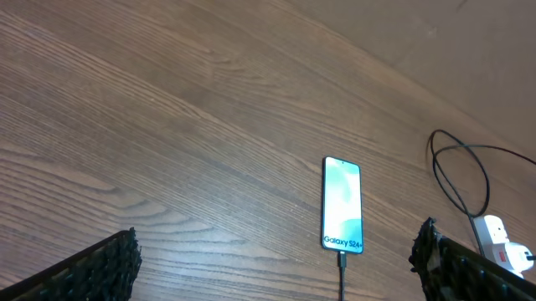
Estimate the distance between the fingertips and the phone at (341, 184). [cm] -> 39.6 cm
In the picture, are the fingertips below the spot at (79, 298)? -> no
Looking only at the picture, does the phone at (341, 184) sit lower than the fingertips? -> no
